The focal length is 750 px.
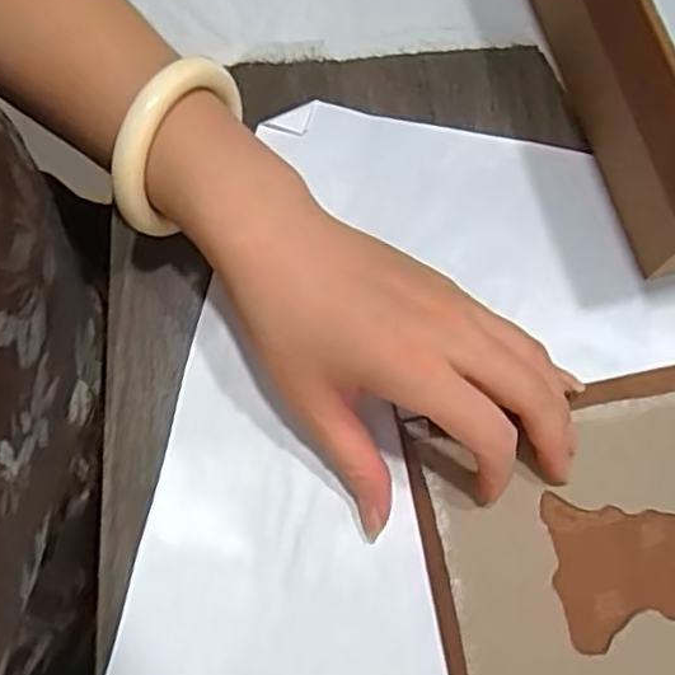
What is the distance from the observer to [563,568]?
12.91 inches

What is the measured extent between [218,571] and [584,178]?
0.834 ft

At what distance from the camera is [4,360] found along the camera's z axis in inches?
9.44

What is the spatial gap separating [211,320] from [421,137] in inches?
5.70

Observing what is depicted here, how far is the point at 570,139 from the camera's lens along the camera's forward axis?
0.384 meters

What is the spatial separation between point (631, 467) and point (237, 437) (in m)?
0.178

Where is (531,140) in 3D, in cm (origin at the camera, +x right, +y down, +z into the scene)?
(10.5, -10.6, 38.5)

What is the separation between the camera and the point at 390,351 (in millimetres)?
281

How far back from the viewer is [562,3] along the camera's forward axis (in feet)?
1.328

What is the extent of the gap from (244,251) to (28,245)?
0.274 ft

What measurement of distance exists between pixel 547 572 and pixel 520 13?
29.4 centimetres

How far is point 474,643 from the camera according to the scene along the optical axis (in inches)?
12.79

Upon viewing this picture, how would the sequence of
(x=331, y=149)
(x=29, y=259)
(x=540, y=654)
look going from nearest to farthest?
(x=29, y=259) < (x=540, y=654) < (x=331, y=149)

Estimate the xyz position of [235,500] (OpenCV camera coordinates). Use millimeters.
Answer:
(-42, 69, 341)

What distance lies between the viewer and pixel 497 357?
11.66 inches

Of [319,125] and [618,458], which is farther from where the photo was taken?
[319,125]

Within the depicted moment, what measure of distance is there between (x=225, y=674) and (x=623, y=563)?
0.173m

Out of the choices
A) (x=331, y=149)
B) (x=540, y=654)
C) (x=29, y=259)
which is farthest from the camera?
(x=331, y=149)

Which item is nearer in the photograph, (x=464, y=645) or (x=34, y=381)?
(x=34, y=381)

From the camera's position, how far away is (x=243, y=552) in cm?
33.5

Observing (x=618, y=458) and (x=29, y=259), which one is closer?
(x=29, y=259)

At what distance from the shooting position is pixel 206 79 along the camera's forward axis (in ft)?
1.063

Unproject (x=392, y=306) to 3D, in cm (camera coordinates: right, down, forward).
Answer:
(2.2, -1.3, 28.8)
